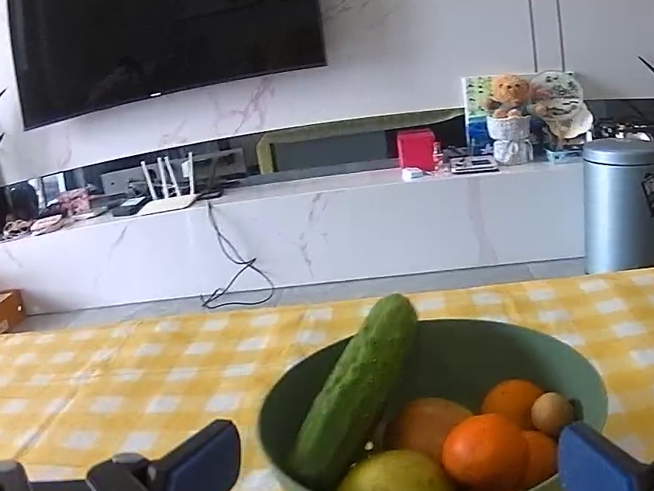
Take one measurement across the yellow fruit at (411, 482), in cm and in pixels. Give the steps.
Real span ≈ 5.8 cm
Edges: (342, 482), (451, 482)
Span in pixels = 451 - 342 = 109 px
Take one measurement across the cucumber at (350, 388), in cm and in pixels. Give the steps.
Real span ≈ 3.9 cm
Edges: (327, 376), (386, 407)
Span in pixels = √((386 - 327)² + (407 - 376)²) = 67 px
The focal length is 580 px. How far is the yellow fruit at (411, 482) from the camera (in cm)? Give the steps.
Depth = focal length × real span / span in pixels = 580 × 5.8 / 109 = 30.9 cm
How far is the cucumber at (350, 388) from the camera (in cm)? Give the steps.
Depth = focal length × real span / span in pixels = 580 × 3.9 / 67 = 33.8 cm
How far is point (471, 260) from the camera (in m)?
1.875
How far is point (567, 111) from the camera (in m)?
1.883
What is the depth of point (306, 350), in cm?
56.9
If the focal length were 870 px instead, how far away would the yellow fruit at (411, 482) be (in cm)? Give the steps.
Depth = focal length × real span / span in pixels = 870 × 5.8 / 109 = 46.3 cm
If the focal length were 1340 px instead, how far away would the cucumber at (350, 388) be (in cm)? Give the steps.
Depth = focal length × real span / span in pixels = 1340 × 3.9 / 67 = 78.0 cm
